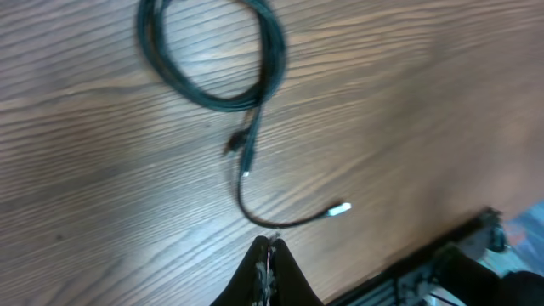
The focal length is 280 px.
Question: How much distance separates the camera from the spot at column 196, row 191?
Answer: 0.284 meters

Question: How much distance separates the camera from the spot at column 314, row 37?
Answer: 0.290 meters

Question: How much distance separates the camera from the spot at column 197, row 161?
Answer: 0.276 meters

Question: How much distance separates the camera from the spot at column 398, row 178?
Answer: 0.392 meters

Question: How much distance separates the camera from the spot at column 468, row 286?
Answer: 0.361 meters

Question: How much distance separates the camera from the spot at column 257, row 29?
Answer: 0.266 meters

